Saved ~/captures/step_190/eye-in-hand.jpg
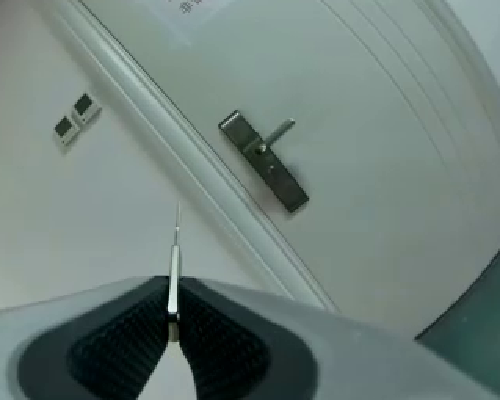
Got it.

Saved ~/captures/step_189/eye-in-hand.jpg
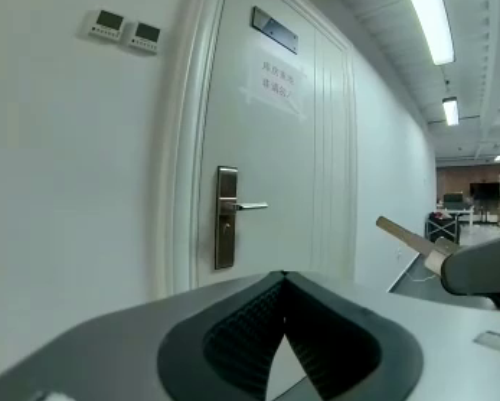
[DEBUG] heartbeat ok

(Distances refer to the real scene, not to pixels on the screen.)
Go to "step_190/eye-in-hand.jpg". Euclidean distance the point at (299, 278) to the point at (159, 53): 79.4 centimetres.
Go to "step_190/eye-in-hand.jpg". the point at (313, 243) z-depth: 73.6 centimetres.
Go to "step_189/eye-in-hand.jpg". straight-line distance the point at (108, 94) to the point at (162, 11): 30.3 centimetres.
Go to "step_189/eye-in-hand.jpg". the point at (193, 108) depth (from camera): 59.5 centimetres.
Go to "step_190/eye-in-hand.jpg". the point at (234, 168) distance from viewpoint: 66.9 centimetres.
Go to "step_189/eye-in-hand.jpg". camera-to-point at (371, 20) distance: 126.1 centimetres.
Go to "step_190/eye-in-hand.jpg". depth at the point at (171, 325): 10.3 centimetres.
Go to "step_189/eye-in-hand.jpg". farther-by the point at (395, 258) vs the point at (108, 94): 145.1 centimetres.
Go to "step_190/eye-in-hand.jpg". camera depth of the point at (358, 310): 80.2 centimetres.
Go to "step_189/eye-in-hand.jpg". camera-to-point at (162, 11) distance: 48.7 centimetres.
